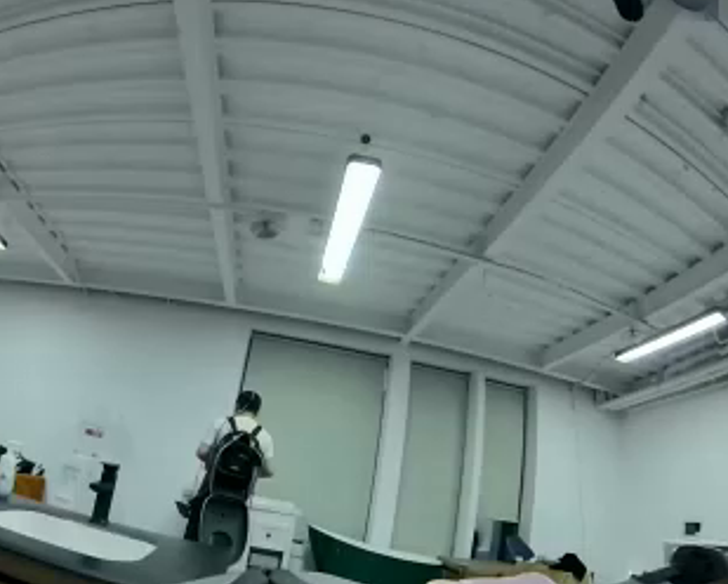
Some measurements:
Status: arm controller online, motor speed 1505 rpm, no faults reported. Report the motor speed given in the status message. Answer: The motor speed is 1505 rpm.
Of point (354, 396) and the sink near (67, 533), which has the smaller depth? Return JSON. Answer: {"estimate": "sink near (67, 533)"}
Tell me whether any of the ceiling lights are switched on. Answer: Yes, they are on.
Has point (526, 441) got more than 6.2 metres of space between it and the camera? Return JSON. Answer: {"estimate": false}
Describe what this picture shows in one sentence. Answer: A tilted view of a white-walled room with a ribbed ceiling and bright strip lights, where a person wearing a backpack stands near tall covered windows, with a sink and black faucet in the lower left.
